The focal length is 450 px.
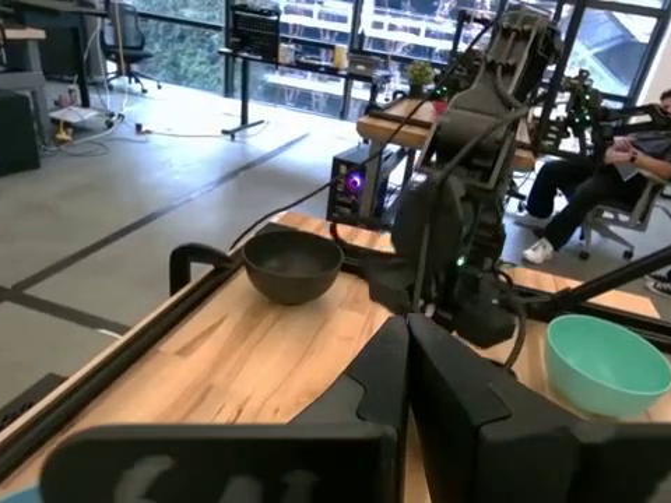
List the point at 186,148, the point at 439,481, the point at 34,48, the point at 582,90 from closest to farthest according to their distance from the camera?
the point at 439,481 < the point at 582,90 < the point at 34,48 < the point at 186,148

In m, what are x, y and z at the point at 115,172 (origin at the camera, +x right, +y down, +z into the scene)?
(-1.623, -0.584, 3.439)

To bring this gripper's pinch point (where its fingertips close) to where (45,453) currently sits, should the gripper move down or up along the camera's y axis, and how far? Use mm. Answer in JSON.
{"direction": "down", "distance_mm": 166}

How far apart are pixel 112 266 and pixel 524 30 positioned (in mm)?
2289

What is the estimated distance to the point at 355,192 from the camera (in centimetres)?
275.4

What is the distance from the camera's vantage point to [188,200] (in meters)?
3.155

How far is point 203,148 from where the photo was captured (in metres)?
4.163

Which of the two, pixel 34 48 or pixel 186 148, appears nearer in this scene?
pixel 34 48

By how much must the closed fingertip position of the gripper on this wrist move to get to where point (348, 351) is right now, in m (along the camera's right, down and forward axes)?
(0.002, 0.114, 0.498)

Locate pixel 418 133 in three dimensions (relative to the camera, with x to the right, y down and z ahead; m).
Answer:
(0.369, -0.521, 1.982)

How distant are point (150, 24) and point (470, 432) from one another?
20.142 feet

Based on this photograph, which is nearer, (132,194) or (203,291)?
(203,291)

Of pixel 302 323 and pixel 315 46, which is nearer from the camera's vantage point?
pixel 302 323

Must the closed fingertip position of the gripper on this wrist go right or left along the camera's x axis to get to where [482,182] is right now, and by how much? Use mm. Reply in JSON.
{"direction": "right", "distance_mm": 119}

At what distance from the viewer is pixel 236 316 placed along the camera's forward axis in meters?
0.647

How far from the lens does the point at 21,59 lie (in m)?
3.378

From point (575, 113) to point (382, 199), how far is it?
126.3cm

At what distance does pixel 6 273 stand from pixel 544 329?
236.8cm

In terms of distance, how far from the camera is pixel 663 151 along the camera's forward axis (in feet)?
7.872

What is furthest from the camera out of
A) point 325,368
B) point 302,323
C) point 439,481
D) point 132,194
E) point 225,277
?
point 132,194

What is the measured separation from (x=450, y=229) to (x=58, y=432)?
16.46 inches

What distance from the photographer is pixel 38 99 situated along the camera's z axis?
11.374 feet

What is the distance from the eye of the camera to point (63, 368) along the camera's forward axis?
5.503 ft

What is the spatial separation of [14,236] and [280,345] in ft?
8.105

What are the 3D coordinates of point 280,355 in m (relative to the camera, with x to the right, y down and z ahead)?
(-0.070, 0.133, 0.584)

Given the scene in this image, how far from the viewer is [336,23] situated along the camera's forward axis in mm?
4396

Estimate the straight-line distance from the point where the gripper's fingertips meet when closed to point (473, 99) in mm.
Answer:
391
